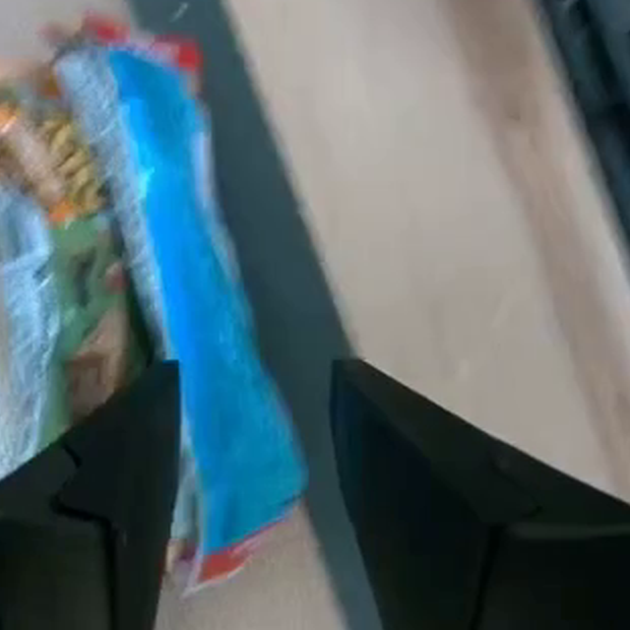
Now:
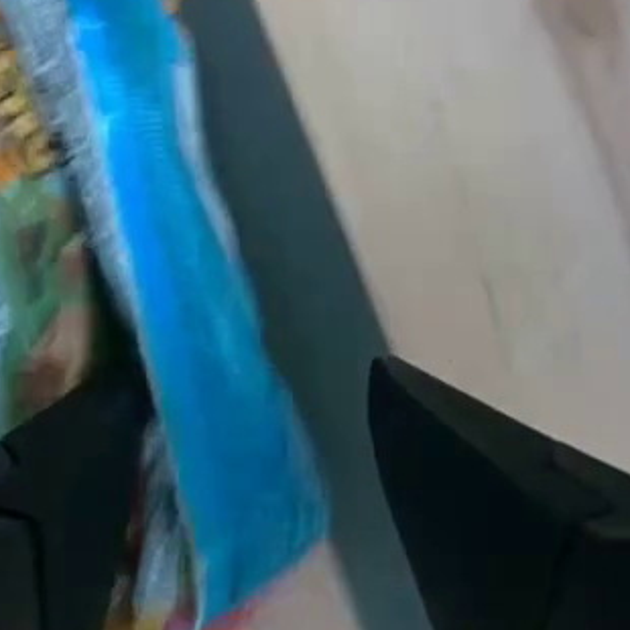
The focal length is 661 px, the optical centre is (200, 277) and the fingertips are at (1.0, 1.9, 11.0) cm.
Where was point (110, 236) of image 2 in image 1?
[143, 261]
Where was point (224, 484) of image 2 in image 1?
[220, 450]
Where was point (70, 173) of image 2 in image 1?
[114, 215]
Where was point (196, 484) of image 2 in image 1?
[202, 447]
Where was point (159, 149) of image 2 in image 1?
[181, 197]
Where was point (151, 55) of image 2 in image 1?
[178, 127]
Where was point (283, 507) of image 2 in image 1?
[267, 471]
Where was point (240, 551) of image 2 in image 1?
[233, 501]
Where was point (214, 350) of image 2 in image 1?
[217, 347]
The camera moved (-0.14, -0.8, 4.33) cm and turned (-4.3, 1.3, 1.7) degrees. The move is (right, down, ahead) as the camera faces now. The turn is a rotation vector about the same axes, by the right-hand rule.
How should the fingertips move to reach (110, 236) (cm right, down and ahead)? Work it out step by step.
Same point in image 1: (143, 261)
Lens distortion: small
Corrected for the turn = (143, 261) rotated by (4.3, -1.3, -1.7) degrees = (126, 213)
Disparity in y = 213 - 236 = -23 px
Pixels from centre = 213 - 277 = -64 px
Depth = (focal length · move down - pixels from centre · move ahead) / disparity = (661 · (-0.8) - (-64) · 4.33) / (-23) = (-528.8 - (-277.12)) / (-23) = -251.68 / (-23) = 10.9 cm
Right of the camera = (x - centre x) · depth / focal length = (110 - 200) · 10.9 / 661 = -1.5 cm
Down from the camera = (y - centre y) · depth / focal length = (236 - 277) · 10.9 / 661 = -0.7 cm
From the fingertips = (right, down, depth) - fingertips = (-1.5, -0.7, 10.9) - (1.0, 1.9, 11.0) = (-2.5, -2.6, -0.1) cm
Would the fingertips close on that exact spot? no
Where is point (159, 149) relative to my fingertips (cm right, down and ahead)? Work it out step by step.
Same point in image 1: (181, 197)
Lens distortion: small
Corrected for the turn = (181, 197) rotated by (4.3, -1.3, -1.7) degrees = (163, 147)
Disparity in x = 163 - 159 = 4 px, too small to triangulate
Depth by eye ≈ 11.2 cm
Right of the camera = (x - centre x) · depth / focal length = (159 - 200) · 11.2 / 661 = -0.7 cm
Down from the camera = (y - centre y) · depth / focal length = (149 - 277) · 11.2 / 661 = -2.2 cm
From the fingertips = (right, down, depth) - fingertips = (-0.7, -2.2, 11.2) - (1.0, 1.9, 11.0) = (-1.7, -4.1, 0.2) cm
Would the fingertips close on that exact spot? no
